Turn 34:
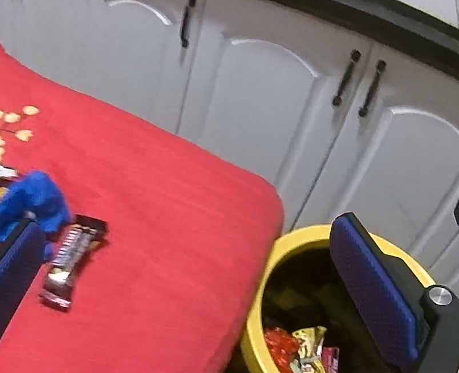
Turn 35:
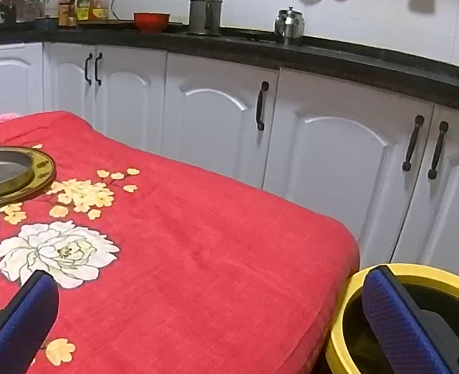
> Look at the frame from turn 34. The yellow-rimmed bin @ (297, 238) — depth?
Somewhere near 41.0 cm.
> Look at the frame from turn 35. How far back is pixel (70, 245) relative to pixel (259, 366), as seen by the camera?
That's about 9.0 cm.
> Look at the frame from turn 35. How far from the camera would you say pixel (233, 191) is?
Estimated at 48.2 cm.
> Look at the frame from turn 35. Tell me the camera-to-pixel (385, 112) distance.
It's roughly 77.3 cm from the lens.
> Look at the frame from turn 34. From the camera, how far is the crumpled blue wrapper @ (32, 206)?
Around 22.4 cm.
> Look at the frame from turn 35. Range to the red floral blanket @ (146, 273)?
The depth is 31.3 cm.
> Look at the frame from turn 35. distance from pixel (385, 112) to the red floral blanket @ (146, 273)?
Estimated: 66.9 cm.
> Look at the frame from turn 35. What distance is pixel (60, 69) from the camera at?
About 147.8 cm.
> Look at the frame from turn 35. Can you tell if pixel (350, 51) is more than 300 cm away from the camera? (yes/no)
no
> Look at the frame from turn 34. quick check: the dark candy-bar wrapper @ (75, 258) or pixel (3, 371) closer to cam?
Closer: pixel (3, 371)
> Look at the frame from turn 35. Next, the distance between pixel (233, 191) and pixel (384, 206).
Approximately 50.8 cm.
